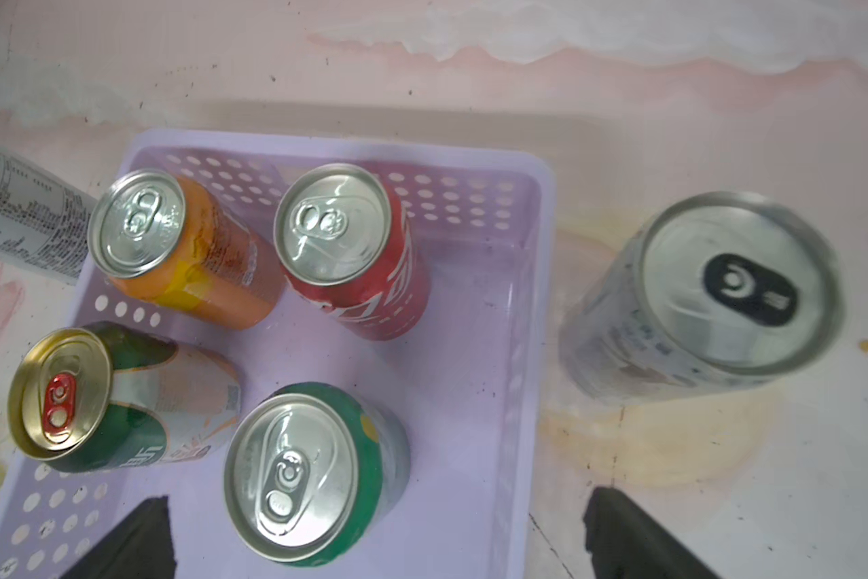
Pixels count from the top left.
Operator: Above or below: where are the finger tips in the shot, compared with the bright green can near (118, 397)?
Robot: below
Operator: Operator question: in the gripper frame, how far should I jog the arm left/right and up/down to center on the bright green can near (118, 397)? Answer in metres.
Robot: left by 0.117 m, then down by 0.056 m
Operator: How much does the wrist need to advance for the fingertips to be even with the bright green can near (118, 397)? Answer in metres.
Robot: 0.093 m
